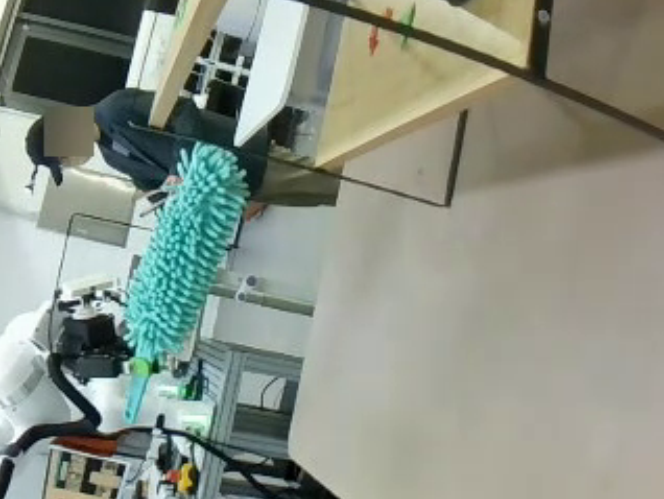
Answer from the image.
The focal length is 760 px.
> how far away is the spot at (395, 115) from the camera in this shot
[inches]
24 inches
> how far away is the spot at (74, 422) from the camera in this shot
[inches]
43 inches
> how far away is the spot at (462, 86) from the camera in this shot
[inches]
19 inches
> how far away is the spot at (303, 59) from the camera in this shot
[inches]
75 inches
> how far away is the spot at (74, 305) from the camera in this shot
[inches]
42 inches
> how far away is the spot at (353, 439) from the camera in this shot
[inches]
37 inches
